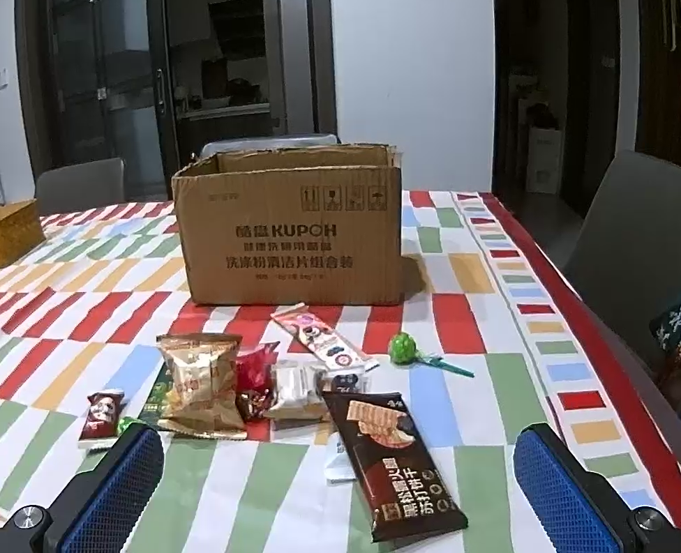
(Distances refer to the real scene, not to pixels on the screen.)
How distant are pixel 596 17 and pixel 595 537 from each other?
3.474 m

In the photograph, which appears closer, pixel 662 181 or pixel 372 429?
pixel 372 429

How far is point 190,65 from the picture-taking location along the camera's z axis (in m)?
3.499

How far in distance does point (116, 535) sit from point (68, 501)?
0.047 ft

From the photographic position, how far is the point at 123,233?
0.748 metres

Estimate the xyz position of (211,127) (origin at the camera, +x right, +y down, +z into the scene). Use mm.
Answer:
(-1125, -1316, 3515)

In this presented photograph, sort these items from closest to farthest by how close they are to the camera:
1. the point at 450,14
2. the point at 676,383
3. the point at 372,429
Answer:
the point at 372,429 < the point at 676,383 < the point at 450,14

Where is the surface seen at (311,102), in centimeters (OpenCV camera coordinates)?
(-11.4, -69.0, 161.1)

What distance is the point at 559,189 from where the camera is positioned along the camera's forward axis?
337.1 cm

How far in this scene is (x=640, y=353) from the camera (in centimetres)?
64.6

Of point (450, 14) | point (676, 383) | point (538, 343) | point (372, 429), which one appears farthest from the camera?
point (450, 14)

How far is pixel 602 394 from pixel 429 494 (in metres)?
0.194

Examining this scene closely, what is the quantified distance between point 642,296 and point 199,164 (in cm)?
78.2

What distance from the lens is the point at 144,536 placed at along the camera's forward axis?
21.3cm

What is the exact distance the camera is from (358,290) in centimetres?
45.1

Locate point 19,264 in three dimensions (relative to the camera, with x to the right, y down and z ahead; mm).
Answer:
(-615, -32, 660)

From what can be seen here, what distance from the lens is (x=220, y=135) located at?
353.7 centimetres

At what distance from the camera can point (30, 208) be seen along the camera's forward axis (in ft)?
2.380

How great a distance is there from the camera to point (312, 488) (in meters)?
0.254

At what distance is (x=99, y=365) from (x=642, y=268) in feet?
2.909

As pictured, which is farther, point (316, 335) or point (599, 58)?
point (599, 58)

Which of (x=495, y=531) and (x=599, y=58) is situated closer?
(x=495, y=531)

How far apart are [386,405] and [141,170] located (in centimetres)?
193.4
